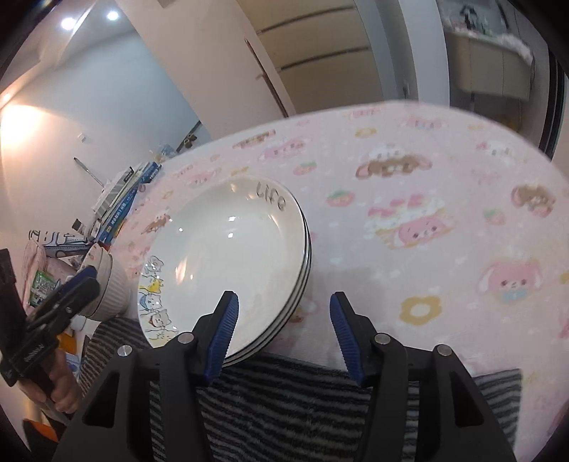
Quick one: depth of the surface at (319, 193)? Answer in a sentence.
The camera sees the surface at (319, 193) at a depth of 25.3 centimeters.

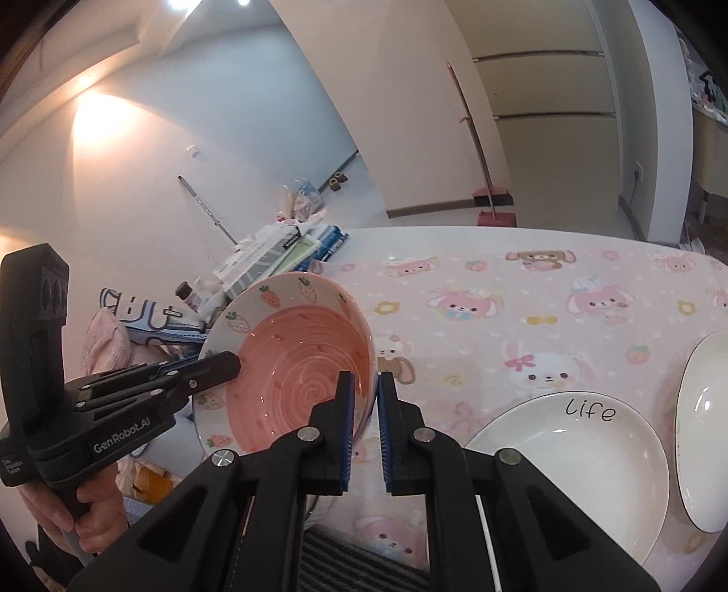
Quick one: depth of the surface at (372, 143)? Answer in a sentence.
The camera sees the surface at (372, 143) at a depth of 155.8 centimeters.

